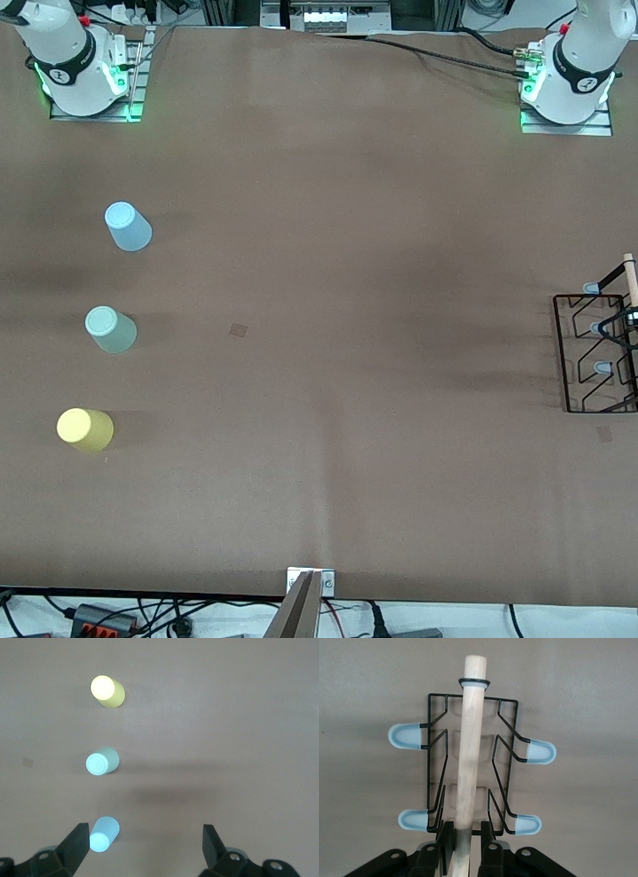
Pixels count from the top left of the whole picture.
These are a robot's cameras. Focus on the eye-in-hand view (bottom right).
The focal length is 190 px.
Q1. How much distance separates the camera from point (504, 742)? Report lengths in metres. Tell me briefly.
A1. Point (504, 742) sits 0.297 m from the camera.

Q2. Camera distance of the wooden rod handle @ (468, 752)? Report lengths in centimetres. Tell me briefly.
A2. Along the camera's viewing axis, the wooden rod handle @ (468, 752) is 13.2 cm out.

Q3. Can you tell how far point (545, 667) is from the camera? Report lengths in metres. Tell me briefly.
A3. Looking through the camera, point (545, 667) is about 0.278 m away.

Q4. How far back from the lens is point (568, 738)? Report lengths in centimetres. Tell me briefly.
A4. Point (568, 738) has a depth from the camera of 30.4 cm.

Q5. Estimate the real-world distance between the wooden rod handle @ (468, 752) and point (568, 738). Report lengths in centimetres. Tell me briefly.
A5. The actual distance between the wooden rod handle @ (468, 752) and point (568, 738) is close to 22.9 cm.

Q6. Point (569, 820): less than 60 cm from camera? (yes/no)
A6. yes

